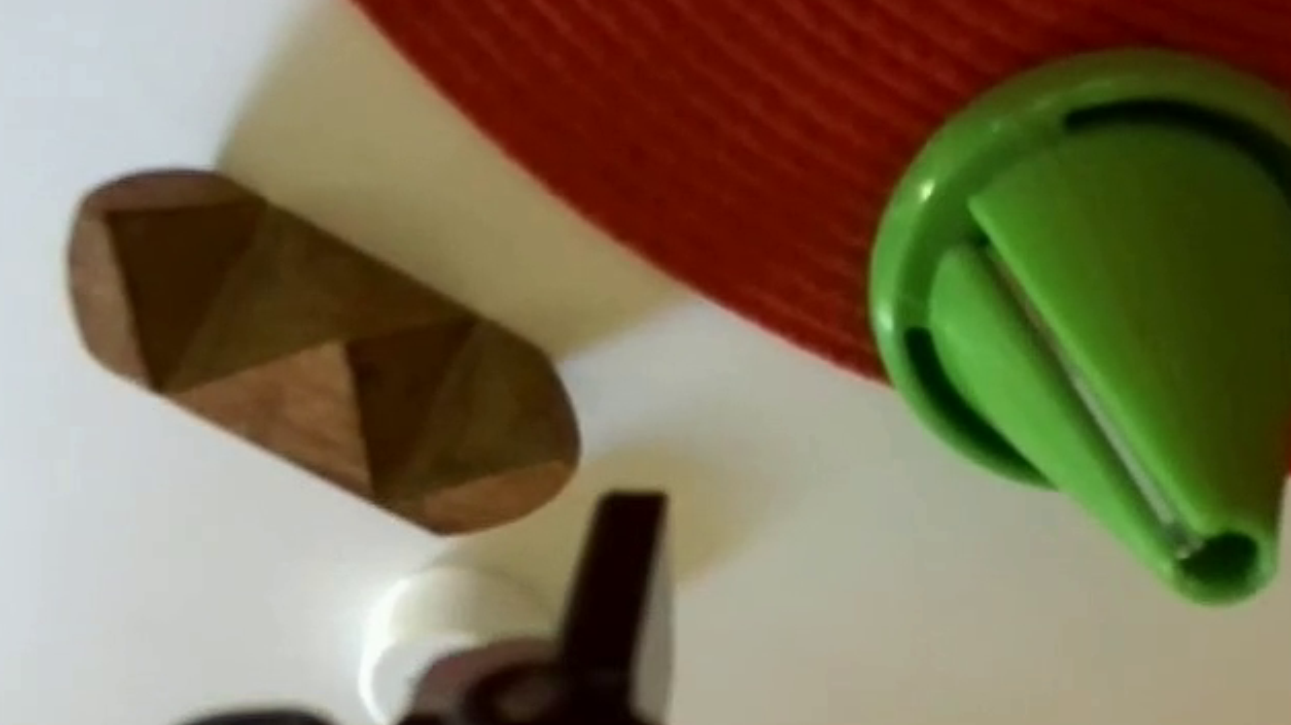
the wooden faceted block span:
7 centimetres
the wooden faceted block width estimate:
3 centimetres
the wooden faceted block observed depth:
21 centimetres
